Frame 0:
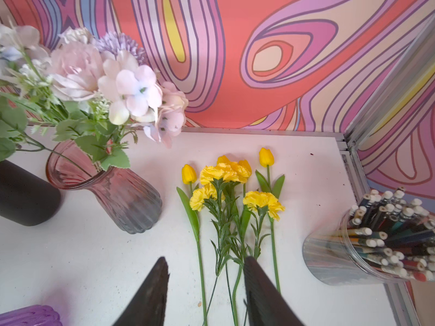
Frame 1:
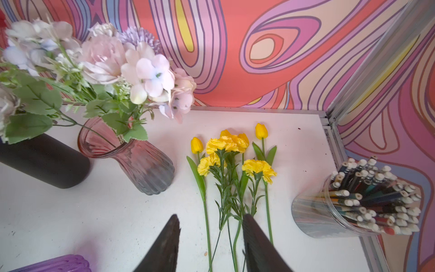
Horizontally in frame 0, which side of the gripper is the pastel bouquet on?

Left.

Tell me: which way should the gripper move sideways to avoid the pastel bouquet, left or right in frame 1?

Right.

